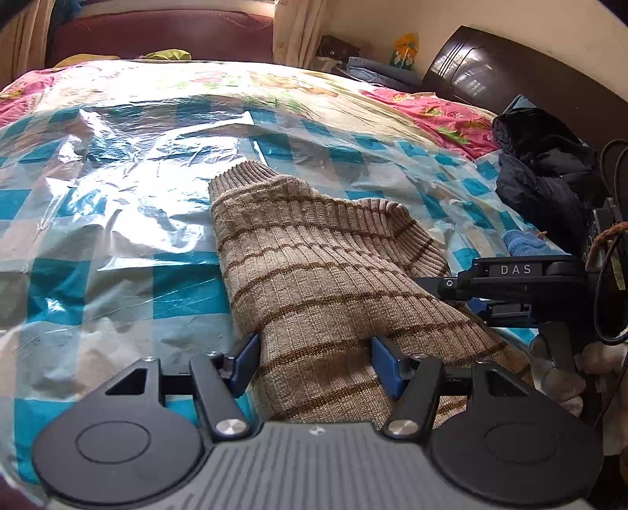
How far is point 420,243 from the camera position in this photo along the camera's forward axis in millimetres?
255

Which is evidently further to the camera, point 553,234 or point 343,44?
point 343,44

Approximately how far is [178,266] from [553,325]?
282mm

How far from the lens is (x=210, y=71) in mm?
674

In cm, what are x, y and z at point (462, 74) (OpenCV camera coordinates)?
(73.5, -99.5, 107.7)

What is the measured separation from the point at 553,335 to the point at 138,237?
12.98 inches

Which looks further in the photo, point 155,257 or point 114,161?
point 114,161

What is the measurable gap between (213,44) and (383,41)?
115.8 cm

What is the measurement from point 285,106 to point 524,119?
698 mm

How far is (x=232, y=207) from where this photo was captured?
8.12 inches

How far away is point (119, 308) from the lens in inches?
6.49

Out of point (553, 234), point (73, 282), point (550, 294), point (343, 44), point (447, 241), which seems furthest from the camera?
point (343, 44)

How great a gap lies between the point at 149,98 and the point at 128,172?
20.8 centimetres

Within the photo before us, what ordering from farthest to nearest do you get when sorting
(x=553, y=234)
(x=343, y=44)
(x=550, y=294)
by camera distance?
1. (x=343, y=44)
2. (x=553, y=234)
3. (x=550, y=294)

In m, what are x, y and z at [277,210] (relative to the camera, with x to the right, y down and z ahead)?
(-0.028, -0.046, 0.211)

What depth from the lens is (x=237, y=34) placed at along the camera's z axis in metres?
1.39

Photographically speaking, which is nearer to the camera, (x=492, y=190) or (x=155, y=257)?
(x=155, y=257)

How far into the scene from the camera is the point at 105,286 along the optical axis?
0.558 ft

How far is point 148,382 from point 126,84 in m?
0.74

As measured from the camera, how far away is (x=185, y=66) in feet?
2.32

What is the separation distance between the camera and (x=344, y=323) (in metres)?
0.14

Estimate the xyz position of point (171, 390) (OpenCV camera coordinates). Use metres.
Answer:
(-0.049, 0.040, 0.084)

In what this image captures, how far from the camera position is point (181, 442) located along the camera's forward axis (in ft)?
0.17
